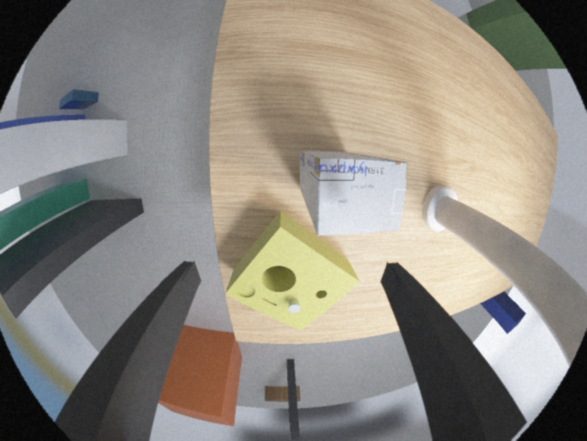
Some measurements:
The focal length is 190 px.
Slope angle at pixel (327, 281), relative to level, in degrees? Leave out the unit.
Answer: 0
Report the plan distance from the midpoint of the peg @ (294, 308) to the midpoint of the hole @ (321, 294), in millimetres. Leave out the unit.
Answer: 45
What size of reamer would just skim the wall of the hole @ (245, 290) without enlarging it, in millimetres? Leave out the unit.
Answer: 31
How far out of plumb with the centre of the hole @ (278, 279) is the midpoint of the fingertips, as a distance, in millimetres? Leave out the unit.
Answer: 115
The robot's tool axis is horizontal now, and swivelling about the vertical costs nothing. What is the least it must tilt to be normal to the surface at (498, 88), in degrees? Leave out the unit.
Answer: 90
